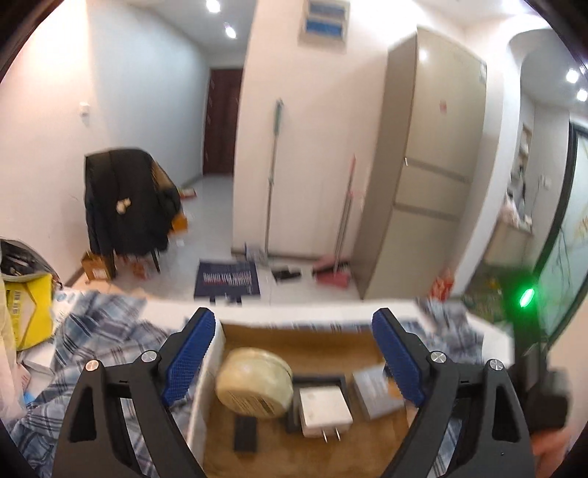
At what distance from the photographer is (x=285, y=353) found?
26.7 centimetres

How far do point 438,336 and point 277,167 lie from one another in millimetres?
1378

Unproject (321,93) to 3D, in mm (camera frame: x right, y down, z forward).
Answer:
(180, -1000, 1210)

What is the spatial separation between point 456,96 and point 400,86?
0.336m

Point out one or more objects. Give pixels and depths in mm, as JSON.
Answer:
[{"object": "white plug adapter", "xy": [325, 408], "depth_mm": 176}, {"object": "pale round bowl", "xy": [254, 382], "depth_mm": 164}, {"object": "grey flat box", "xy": [379, 393], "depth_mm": 207}, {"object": "cardboard box", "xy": [294, 338], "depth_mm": 266}, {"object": "small black block", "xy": [246, 434], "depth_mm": 125}]

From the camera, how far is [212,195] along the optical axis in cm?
304.2

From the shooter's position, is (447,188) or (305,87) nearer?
(447,188)

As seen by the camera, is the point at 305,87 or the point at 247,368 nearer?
the point at 247,368

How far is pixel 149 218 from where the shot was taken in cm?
108.8

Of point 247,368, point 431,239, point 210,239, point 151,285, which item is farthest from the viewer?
point 210,239

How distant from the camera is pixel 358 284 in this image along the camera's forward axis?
152.7 centimetres

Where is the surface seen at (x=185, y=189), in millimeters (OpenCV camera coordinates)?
(-1589, -859, 2977)

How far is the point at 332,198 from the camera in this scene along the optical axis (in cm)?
154.2

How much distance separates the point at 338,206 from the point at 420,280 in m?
0.780

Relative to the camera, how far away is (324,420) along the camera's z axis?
6.37 inches

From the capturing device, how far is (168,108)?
2166mm

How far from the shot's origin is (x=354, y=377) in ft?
0.749

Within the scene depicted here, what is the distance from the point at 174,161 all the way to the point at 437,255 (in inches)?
129.35
